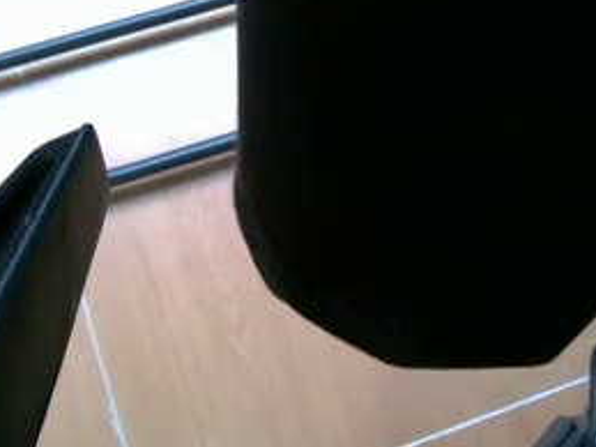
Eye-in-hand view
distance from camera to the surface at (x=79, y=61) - 36.5in
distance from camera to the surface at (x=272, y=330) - 35.5in
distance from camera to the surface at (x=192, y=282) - 35.8in
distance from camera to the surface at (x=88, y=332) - 35.6in
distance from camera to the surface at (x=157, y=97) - 36.4in
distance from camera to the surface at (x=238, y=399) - 35.2in
